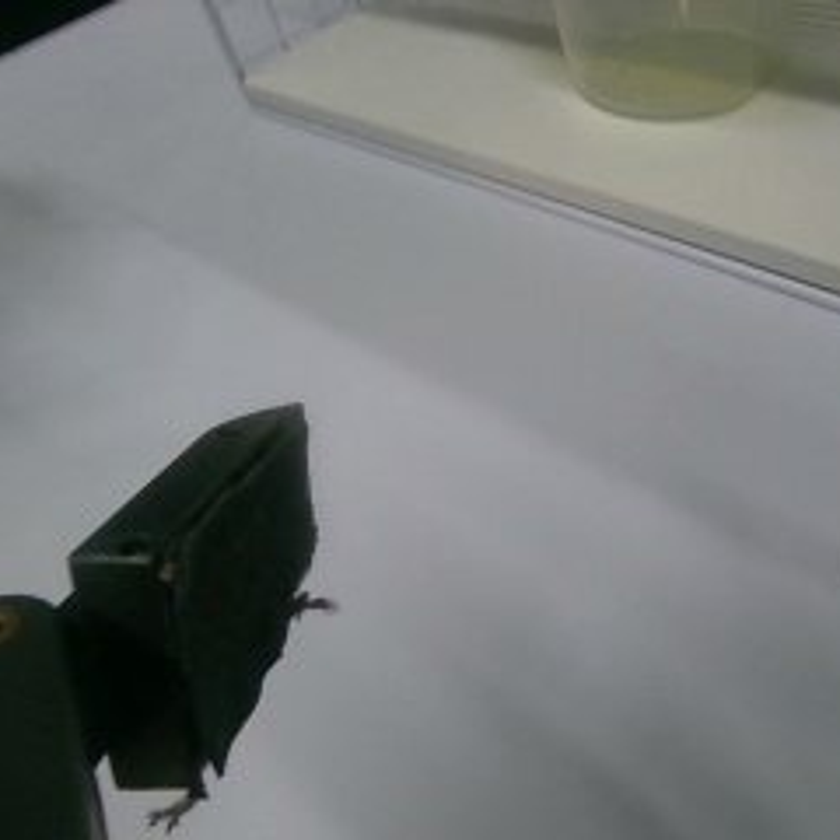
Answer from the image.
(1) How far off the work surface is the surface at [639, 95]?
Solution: Its height is 23 millimeters.
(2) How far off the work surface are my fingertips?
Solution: The tips are 69 millimeters up.
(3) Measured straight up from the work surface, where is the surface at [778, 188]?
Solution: It's 15 millimeters up.
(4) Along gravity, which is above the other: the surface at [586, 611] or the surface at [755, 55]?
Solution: The surface at [755, 55] is higher.
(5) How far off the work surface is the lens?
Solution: The camera is at 161 millimeters.
